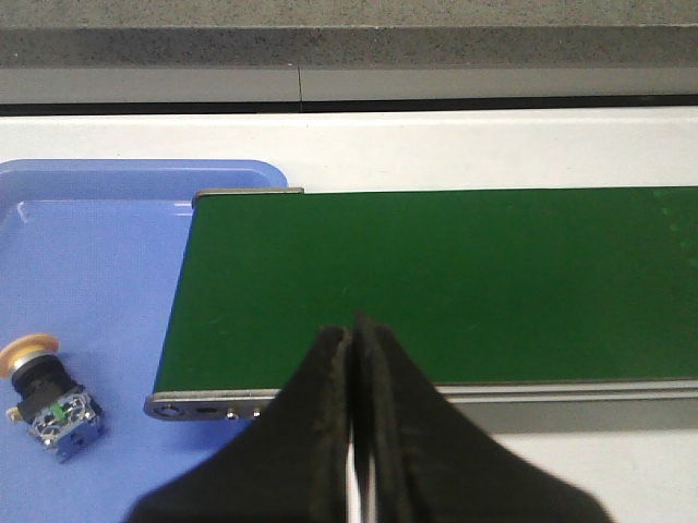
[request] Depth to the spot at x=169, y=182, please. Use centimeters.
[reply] About 45.7 centimeters from the camera.
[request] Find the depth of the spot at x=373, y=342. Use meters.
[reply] Roughly 0.103 meters from the viewpoint.
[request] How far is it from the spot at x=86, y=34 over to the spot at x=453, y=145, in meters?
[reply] I get 0.351 meters.
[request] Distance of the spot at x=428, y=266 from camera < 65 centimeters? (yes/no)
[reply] Yes.
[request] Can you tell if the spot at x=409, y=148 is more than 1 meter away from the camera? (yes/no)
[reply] No.
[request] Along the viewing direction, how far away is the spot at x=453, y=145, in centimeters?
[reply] The camera is 52.3 centimeters from the spot at x=453, y=145.
